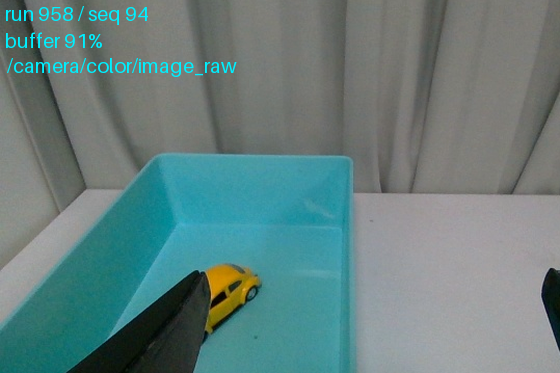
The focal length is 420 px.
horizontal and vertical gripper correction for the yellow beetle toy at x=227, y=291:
left: 10.4 cm, down: 20.1 cm
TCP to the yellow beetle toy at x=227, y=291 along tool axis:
20.1 cm
